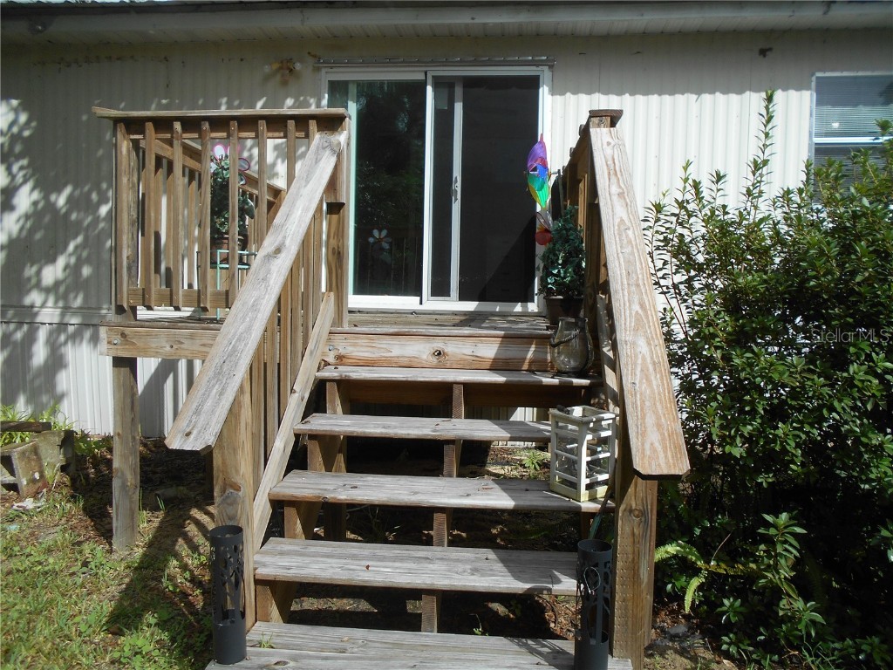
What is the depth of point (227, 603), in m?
1.958
